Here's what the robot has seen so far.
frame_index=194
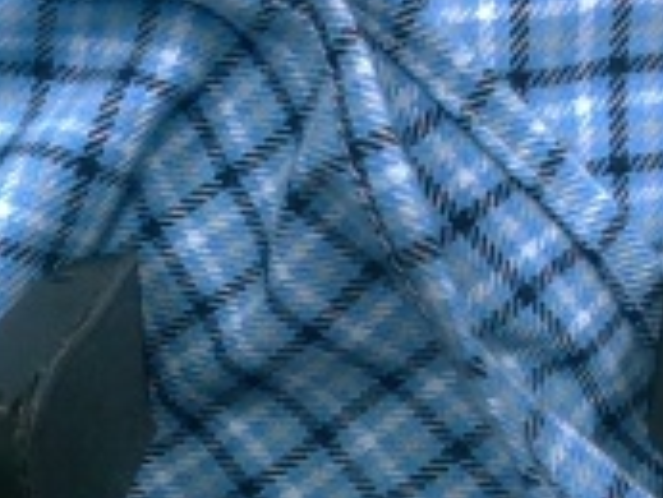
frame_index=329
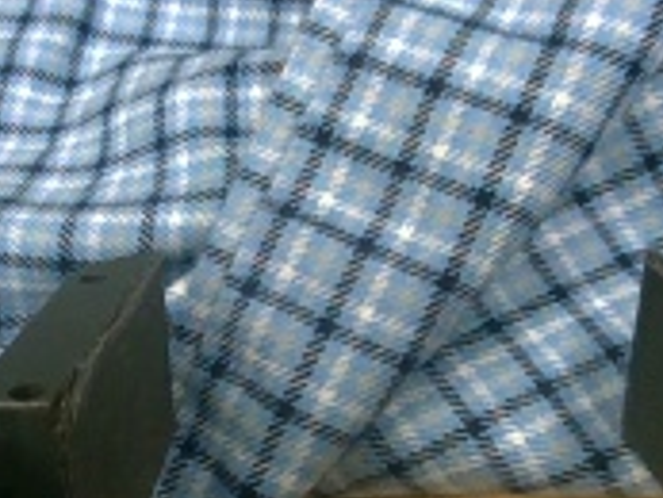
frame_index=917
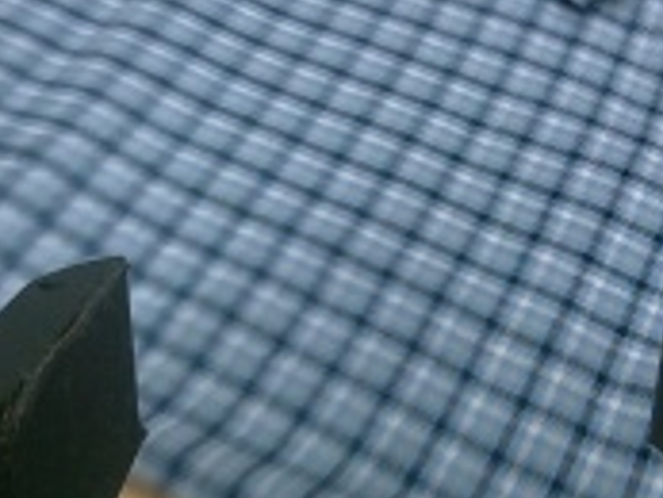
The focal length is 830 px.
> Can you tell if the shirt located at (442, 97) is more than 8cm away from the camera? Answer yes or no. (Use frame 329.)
Yes.
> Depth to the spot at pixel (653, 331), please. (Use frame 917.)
15.7cm.
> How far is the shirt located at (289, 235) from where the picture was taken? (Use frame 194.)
9.7cm.
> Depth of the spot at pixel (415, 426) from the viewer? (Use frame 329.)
11.3cm.
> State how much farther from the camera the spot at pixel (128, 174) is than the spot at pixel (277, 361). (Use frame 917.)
2.5cm.
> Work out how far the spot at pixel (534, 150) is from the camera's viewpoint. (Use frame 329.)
11.5cm.
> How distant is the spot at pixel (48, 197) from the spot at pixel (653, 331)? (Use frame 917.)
12.5cm.
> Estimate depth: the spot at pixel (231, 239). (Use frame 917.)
17.0cm.
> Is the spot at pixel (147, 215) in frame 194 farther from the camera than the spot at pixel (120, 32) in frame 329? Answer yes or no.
No.
